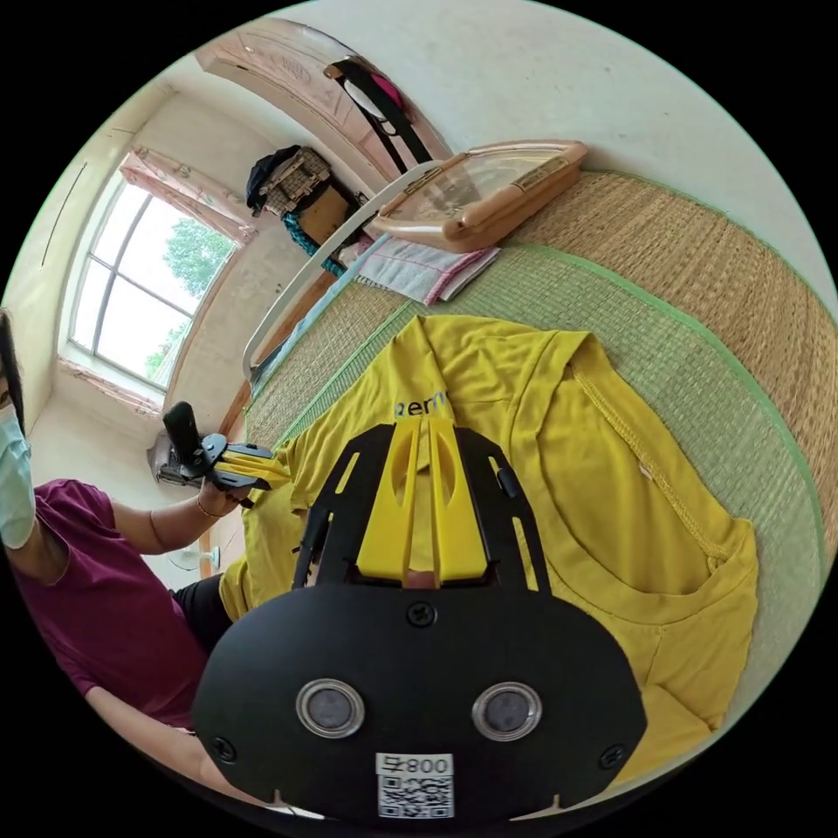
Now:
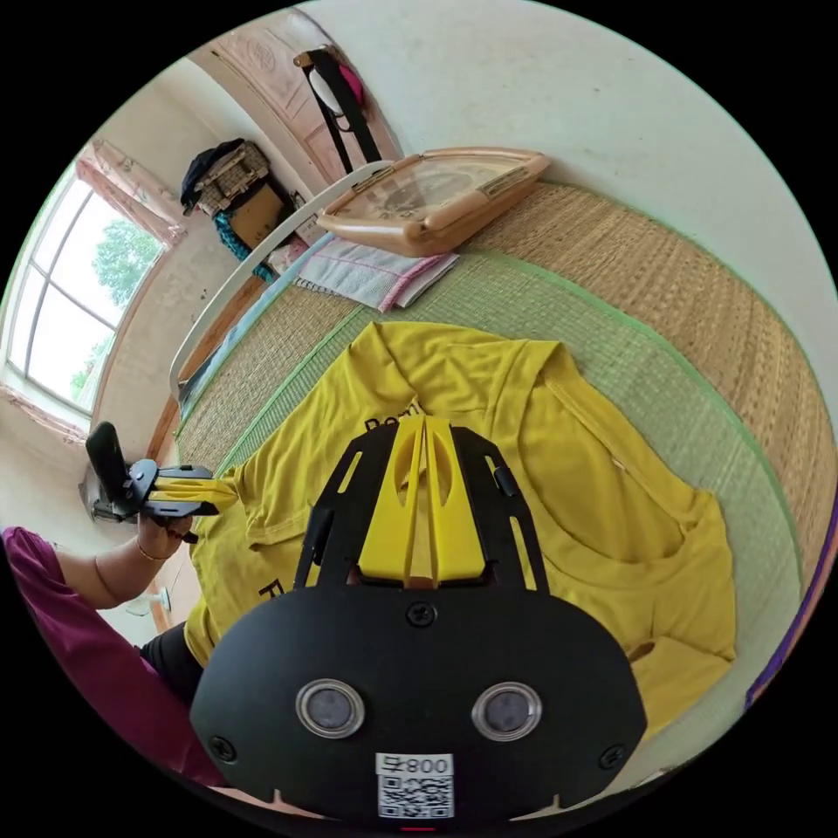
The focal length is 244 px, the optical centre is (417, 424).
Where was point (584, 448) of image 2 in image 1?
[607, 448]
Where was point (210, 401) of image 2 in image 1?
[278, 382]
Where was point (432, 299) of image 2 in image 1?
[473, 293]
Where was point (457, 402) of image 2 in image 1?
[484, 393]
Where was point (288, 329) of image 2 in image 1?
[348, 321]
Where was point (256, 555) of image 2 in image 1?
[296, 518]
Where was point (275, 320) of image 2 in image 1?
[337, 313]
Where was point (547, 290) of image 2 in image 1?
[586, 280]
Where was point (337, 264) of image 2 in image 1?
[391, 262]
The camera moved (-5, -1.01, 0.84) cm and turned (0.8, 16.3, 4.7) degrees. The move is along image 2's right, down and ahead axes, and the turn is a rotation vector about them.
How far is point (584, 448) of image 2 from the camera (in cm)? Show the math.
Same point in image 1: (607, 448)
Lens distortion: too large to triangulate
Estimated depth ≈ 19.9 cm
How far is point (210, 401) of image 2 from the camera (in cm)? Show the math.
Same point in image 1: (278, 382)
Lens distortion: too large to triangulate
Estimated depth ≈ 49.7 cm
